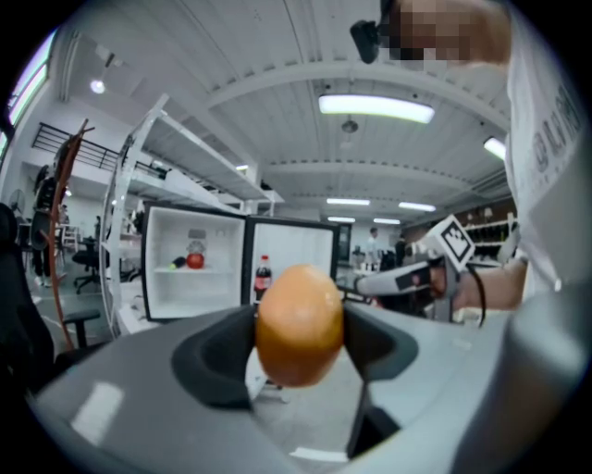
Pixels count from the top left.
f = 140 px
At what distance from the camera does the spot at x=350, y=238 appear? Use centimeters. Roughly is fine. 515 cm.
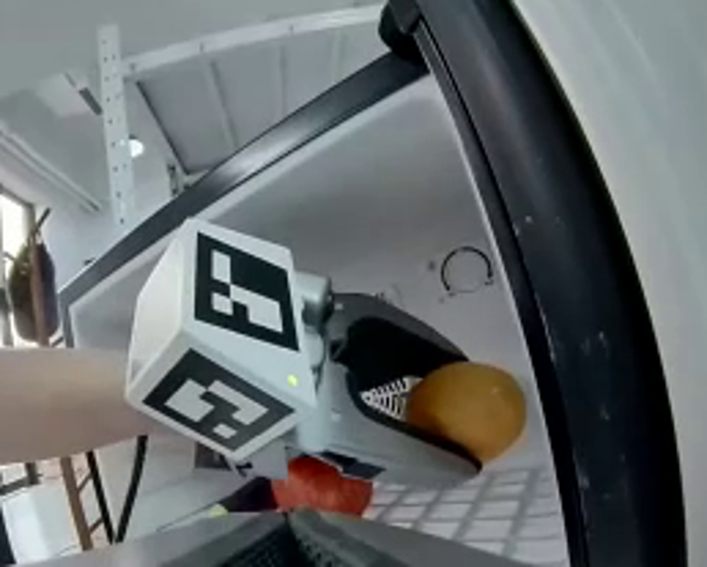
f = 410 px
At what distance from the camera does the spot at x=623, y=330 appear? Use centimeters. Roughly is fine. 9 cm.
